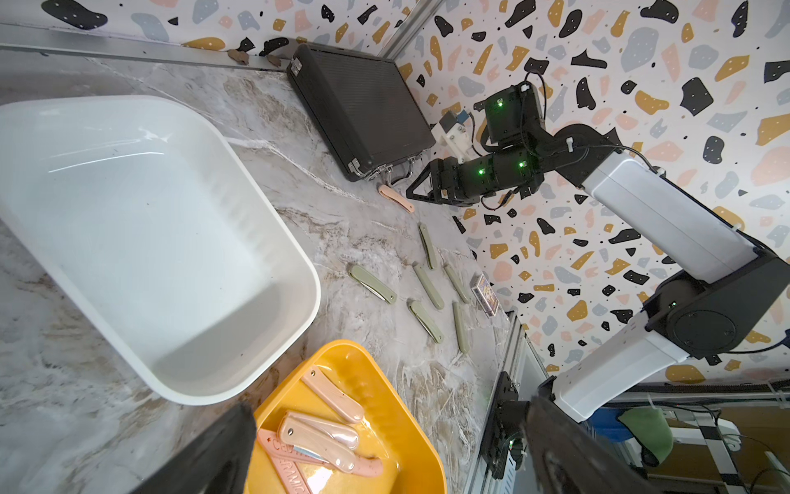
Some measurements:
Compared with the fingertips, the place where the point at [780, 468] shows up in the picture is lower.
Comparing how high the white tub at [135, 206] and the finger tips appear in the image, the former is higher.
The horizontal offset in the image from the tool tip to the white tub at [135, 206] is 24.0 cm left.
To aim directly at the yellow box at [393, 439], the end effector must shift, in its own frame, down.
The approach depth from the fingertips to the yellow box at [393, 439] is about 15.7 cm.
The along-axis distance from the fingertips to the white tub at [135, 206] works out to 19.2 cm.
